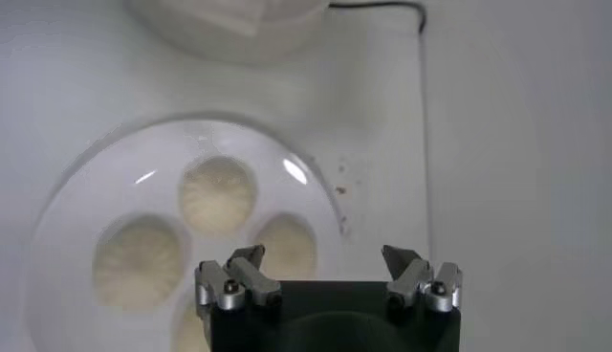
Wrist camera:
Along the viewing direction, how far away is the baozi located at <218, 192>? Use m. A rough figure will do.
0.36m
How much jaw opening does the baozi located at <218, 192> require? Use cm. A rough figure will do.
9cm
